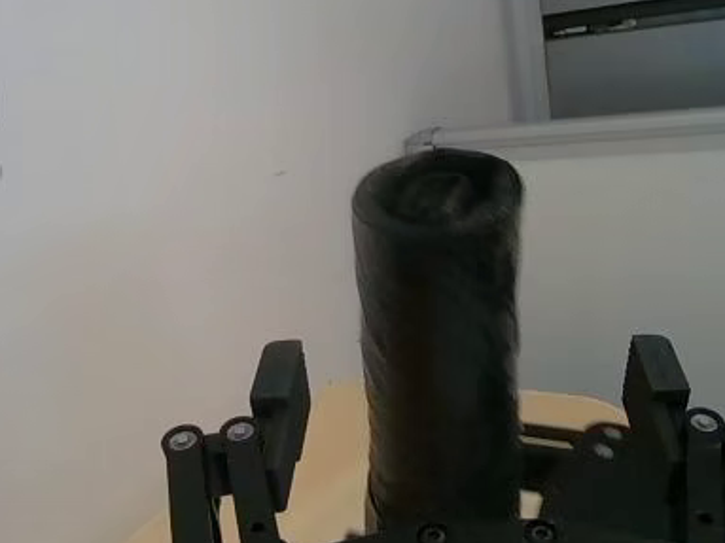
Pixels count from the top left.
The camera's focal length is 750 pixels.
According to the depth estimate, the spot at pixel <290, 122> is 593 millimeters from the camera.
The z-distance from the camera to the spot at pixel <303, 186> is 617 millimeters.
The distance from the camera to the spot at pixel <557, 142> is 748 millimeters.
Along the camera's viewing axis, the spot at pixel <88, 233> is 439 millimeters out.
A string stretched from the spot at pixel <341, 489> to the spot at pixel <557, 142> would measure 420 millimeters.
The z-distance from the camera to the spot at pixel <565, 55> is 1092 millimeters.
